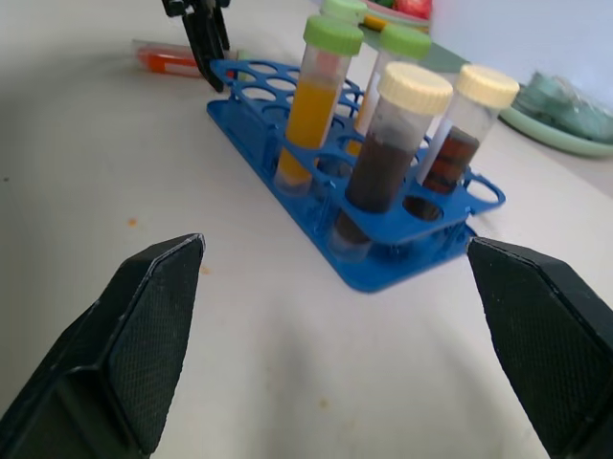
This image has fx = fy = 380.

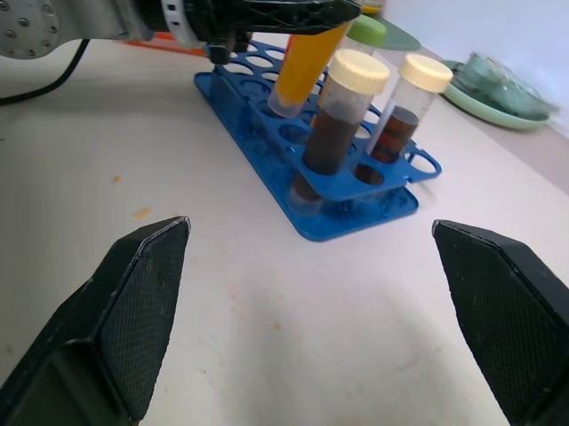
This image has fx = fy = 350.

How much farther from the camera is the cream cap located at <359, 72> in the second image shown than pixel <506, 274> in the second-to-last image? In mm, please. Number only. 109
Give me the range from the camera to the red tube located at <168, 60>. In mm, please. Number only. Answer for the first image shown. 380
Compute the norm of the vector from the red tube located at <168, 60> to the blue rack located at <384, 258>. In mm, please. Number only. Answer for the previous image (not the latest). 297
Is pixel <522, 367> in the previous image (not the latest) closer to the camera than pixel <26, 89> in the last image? Yes.
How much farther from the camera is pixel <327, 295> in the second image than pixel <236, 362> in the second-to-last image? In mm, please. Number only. 46
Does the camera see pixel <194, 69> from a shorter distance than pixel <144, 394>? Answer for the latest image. No.
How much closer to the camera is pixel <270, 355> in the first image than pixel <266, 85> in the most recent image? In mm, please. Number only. 127
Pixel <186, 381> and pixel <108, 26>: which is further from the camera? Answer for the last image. pixel <108, 26>
